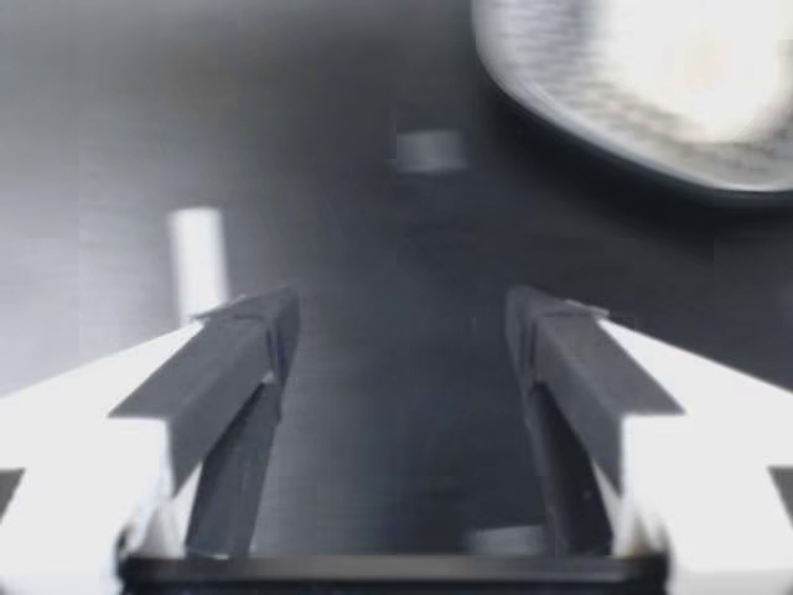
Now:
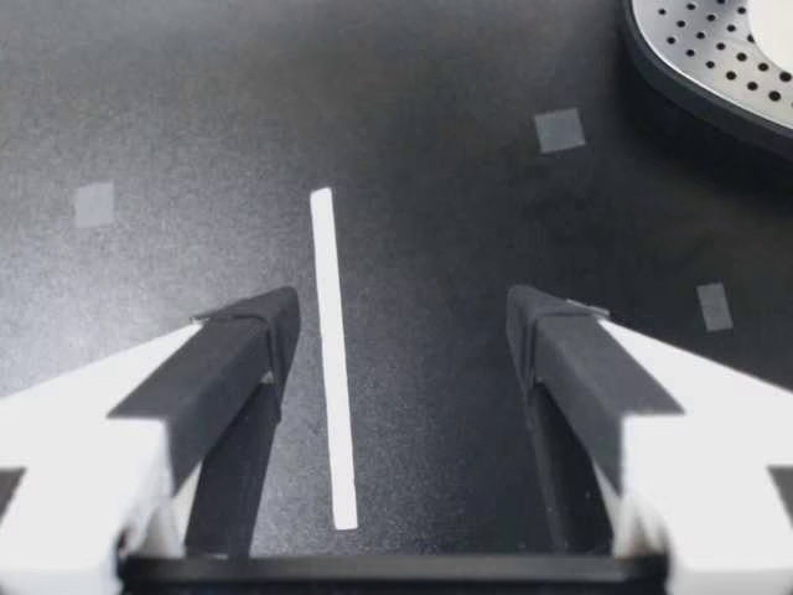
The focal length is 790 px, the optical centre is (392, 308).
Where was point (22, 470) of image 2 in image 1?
on the gripper
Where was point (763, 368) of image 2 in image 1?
hidden
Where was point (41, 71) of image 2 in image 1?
out of view
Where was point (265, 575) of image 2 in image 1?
on the gripper
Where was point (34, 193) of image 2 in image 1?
out of view
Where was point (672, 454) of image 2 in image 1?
on the gripper
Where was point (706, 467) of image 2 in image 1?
on the gripper
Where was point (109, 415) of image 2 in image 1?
on the gripper
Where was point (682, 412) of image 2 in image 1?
on the gripper
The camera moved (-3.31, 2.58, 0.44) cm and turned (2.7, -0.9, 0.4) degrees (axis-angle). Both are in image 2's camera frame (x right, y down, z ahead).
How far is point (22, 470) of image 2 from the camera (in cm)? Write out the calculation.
Match in image 1: it moves with the camera, so can't triangulate
Depth ≈ 6.4 cm
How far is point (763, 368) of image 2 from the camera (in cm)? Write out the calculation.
Match in image 1: hidden, so can't triangulate
Depth ≈ 30.5 cm
